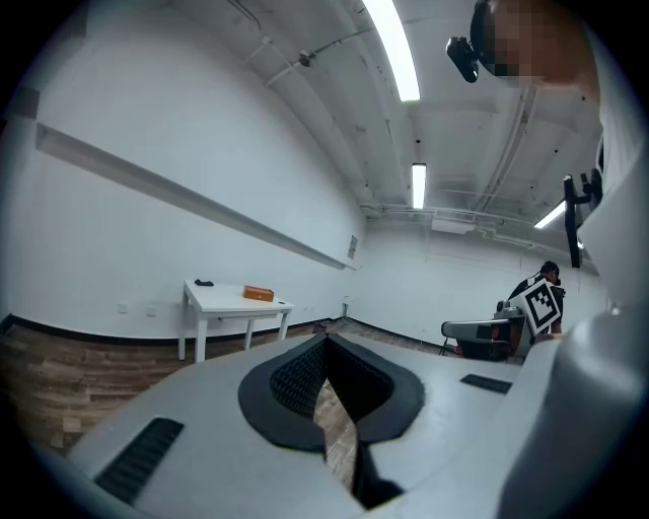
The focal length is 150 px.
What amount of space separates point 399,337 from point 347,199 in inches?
141.64

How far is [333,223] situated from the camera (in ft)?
9.528

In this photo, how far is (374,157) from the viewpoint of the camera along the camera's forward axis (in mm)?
2415

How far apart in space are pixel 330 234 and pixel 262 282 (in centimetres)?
152.8

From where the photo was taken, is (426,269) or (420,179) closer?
(420,179)

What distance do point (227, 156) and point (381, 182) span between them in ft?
9.720

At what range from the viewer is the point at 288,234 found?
200.5cm

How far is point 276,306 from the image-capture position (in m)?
1.189

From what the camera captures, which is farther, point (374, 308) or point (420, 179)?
point (374, 308)

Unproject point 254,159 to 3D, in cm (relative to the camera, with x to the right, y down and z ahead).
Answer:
(-75.8, -106.3, 138.3)

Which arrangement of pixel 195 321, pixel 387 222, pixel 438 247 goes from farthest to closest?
pixel 387 222 → pixel 438 247 → pixel 195 321

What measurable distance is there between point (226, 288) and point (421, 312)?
4.039 metres

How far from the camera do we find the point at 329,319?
12.194 ft

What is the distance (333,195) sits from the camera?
9.065 ft

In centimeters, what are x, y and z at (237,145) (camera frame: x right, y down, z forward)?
(-86.5, -112.9, 119.2)

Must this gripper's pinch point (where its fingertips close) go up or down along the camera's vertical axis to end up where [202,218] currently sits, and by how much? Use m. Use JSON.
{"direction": "up", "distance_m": 0.443}

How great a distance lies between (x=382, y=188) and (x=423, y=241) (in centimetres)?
181.3

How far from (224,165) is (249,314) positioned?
4.420 ft

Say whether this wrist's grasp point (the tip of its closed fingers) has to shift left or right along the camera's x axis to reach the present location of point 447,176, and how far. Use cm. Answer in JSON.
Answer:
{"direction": "right", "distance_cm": 237.3}

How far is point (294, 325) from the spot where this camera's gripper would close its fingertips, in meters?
2.837

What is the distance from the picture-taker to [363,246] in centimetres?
446.0

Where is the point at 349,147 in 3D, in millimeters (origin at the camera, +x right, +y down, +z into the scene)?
(381, -1750, 2076)

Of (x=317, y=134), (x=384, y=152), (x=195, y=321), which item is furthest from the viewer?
(x=384, y=152)

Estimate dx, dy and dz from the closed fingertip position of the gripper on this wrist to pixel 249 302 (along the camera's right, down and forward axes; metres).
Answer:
(-0.583, 0.283, 0.973)

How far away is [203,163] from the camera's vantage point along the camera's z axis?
98.8 centimetres

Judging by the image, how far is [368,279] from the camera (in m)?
4.174

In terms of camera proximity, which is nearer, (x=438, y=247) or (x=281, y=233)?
(x=281, y=233)
